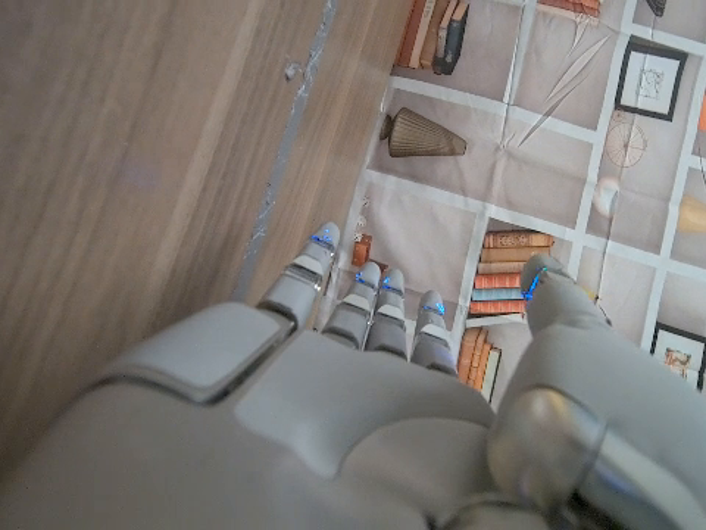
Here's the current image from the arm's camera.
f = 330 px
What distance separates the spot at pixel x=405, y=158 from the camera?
~19.5 in
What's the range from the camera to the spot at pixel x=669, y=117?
~17.7 in
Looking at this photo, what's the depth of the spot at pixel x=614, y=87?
~18.2 in
